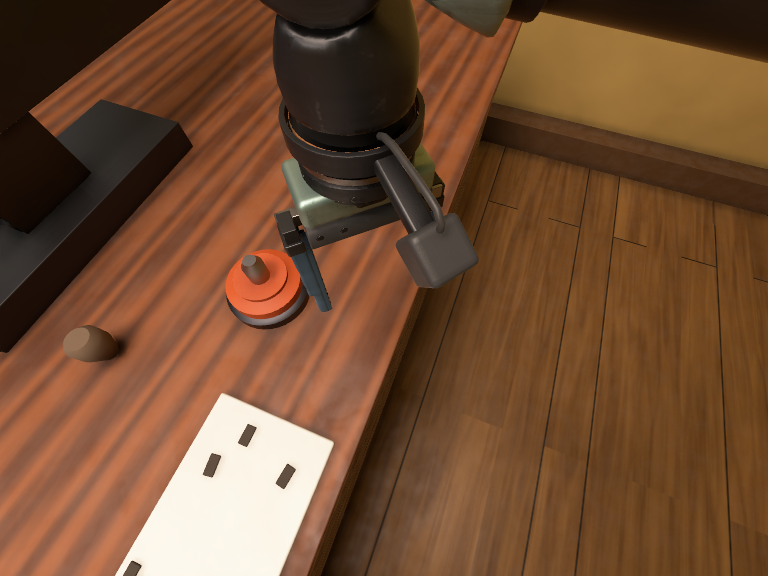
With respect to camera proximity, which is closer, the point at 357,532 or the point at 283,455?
the point at 283,455

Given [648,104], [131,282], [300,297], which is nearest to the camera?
[300,297]

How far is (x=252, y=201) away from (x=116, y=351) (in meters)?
0.28

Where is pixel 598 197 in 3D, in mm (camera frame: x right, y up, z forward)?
(934, 394, 1469)

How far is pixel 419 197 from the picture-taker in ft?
0.48

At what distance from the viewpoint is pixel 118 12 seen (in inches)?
17.66

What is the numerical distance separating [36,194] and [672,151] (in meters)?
1.98

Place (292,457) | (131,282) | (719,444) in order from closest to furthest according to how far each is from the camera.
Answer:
(292,457)
(131,282)
(719,444)

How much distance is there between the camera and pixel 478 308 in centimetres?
123.9

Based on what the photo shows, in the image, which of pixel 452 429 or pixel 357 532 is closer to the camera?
pixel 357 532

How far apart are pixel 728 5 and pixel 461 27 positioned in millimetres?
852

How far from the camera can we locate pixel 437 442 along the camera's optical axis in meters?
1.04

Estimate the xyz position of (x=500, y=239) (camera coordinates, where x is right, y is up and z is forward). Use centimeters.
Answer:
(47.4, 19.7, 137.3)

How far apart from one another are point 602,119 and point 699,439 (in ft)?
4.11

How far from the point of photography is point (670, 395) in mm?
1103

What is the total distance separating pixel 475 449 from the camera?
1.03 m

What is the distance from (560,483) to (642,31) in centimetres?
118.9

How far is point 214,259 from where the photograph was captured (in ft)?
1.62

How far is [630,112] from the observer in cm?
137.8

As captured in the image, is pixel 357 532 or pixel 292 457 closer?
pixel 292 457

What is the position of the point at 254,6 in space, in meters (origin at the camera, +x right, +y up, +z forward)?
(-0.308, 0.669, 0.803)

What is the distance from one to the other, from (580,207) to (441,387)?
99.3cm

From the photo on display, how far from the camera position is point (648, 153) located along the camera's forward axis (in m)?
1.41
